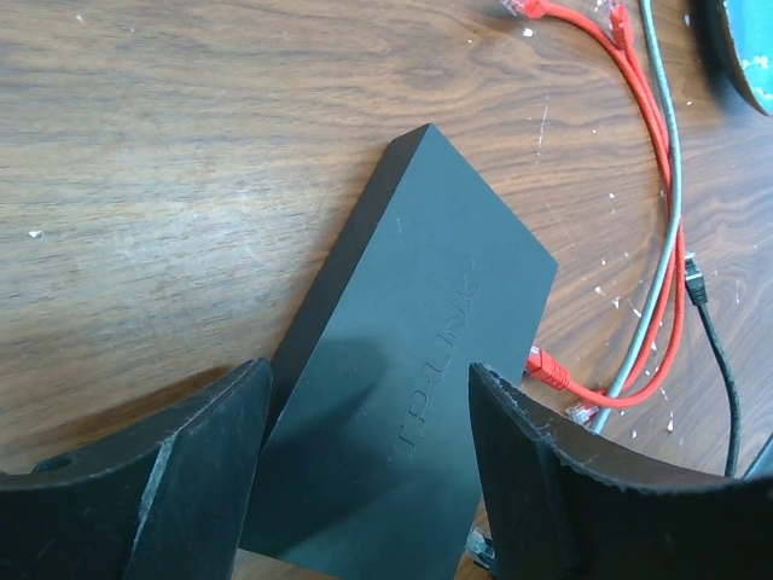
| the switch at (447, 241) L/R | Right. |
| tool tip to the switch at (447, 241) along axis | 0.06 m. |
